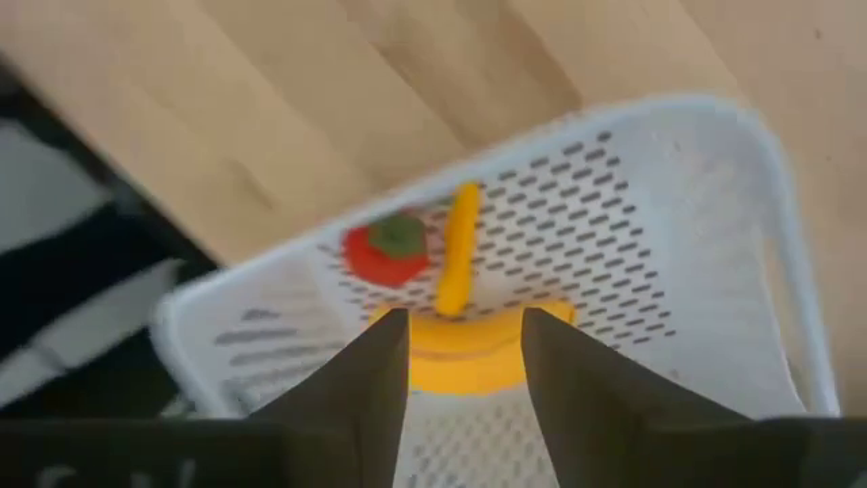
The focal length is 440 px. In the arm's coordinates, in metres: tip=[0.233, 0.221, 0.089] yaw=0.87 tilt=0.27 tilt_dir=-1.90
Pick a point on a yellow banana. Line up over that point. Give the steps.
Yellow banana: at (461, 251)
Where the gripper would land: (510, 194)
Offset right in the image: about -0.018 m
Offset up in the image: about -0.023 m
Image right, in the arm's axes = (cos(yaw), sin(yaw)) = (cos(0.87), sin(0.87)) = (0.645, 0.764)
Image up, in the arm's axes = (-sin(yaw), cos(yaw)) = (-0.764, 0.645)
Move = offset right * image right + offset up * image up = -0.018 * (0.645, 0.764) + (-0.023) * (-0.764, 0.645) = (0.006, -0.029) m
Goal = tip + move = (0.233, 0.221) + (0.006, -0.029) = (0.239, 0.192) m
Distance to move = sqrt(0.006^2 + (-0.029)^2) = 0.030 m
Lined up before moving (within 0.02 m)? 0.030 >= 0.02, so no
